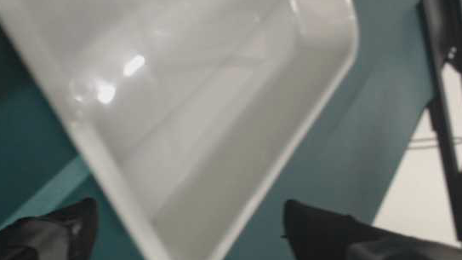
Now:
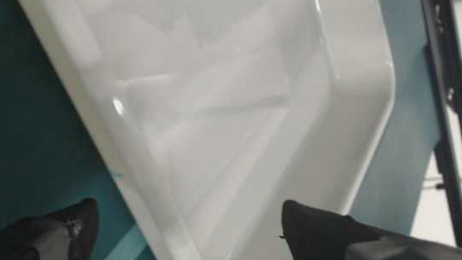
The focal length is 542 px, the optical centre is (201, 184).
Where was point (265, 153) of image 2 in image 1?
[219, 101]
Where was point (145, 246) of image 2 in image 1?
[89, 175]
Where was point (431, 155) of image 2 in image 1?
[424, 114]
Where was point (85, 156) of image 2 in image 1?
[32, 94]
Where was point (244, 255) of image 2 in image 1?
[191, 189]
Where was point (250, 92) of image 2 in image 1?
[204, 44]
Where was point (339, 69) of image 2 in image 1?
[305, 25]
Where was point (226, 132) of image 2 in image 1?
[176, 80]
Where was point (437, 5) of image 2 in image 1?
out of view
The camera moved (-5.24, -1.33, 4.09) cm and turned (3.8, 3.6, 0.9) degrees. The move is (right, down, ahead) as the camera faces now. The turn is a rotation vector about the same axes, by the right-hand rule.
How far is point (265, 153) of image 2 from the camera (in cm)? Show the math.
Same point in image 1: (219, 101)
Lens distortion: small
Without the rotation = (219, 101) rotated by (-3.8, -3.6, -0.9) degrees = (184, 137)
Shift in x = 184 - 265 = -81 px
Pixels from centre = 184 - 201 = -17 px
Depth = (focal length * move right - pixels from centre * move ahead) / shift = (542 * (-5.24) - (-17) * 4.09) / (-81) = (-2840.08 - (-69.53)) / (-81) = -2770.55 / (-81) = 34.2 cm
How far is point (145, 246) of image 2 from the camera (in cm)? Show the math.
Same point in image 1: (89, 175)
Lens distortion: small
Without the rotation = (89, 175) rotated by (-3.8, -3.6, -0.9) degrees = (53, 213)
Shift in x = 53 - 145 = -92 px
Pixels from centre = 53 - 201 = -148 px
Depth = (focal length * move right - pixels from centre * move ahead) / shift = (542 * (-5.24) - (-148) * 4.09) / (-92) = (-2840.08 - (-605.32)) / (-92) = -2234.76 / (-92) = 24.3 cm
